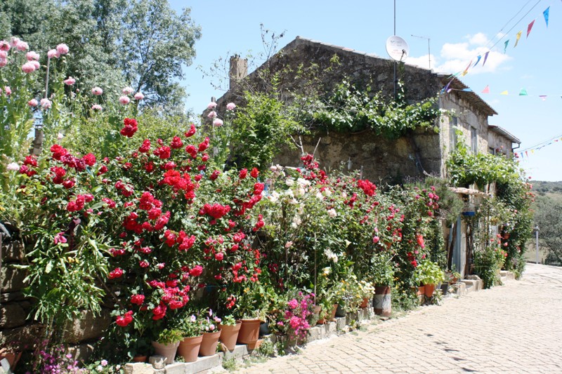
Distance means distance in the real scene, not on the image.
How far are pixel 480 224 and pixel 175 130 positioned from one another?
9.14 metres

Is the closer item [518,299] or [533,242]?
[518,299]

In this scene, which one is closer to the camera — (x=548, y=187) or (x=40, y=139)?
(x=40, y=139)

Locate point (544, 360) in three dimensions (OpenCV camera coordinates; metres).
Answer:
(2.97, 1.96, 5.11)

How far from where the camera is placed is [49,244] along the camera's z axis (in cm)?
315

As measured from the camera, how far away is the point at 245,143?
7.79m

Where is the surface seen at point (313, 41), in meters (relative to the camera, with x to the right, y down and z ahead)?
(0.84, -3.74, 11.63)

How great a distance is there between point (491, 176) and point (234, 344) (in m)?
8.65

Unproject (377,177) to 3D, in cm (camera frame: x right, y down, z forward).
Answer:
(233, -22, 1094)

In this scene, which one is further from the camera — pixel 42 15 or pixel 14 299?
pixel 42 15

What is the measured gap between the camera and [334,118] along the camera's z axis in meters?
10.8

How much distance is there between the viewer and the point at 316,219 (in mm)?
5637

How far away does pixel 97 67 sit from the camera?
15828 millimetres

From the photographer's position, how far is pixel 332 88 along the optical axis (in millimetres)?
11508

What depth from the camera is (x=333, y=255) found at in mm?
5695

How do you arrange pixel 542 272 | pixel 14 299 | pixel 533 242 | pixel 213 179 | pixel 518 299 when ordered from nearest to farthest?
pixel 14 299, pixel 213 179, pixel 518 299, pixel 542 272, pixel 533 242

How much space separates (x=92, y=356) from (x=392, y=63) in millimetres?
9355

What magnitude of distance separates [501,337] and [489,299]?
3665 millimetres

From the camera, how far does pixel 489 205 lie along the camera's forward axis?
447 inches

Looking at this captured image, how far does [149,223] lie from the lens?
12.1 ft

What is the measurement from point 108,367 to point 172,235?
1.14m

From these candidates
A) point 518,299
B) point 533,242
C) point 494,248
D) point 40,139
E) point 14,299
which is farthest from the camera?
point 533,242

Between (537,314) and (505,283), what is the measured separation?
4.83 m
